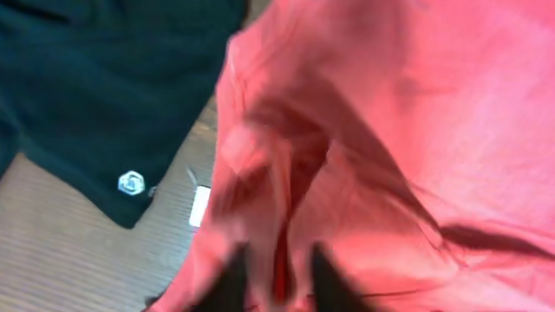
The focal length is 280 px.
Which thirds line would the small white logo near <131, 183> have to cross the centre of the frame to reach: right or left? Right
To shove the small white logo near <131, 183> toward the middle of the image, which side of it do you press on, left or right? Left
Which vertical edge of the frame is not the closest one to the red cloth near <390, 130>, right or left? Left
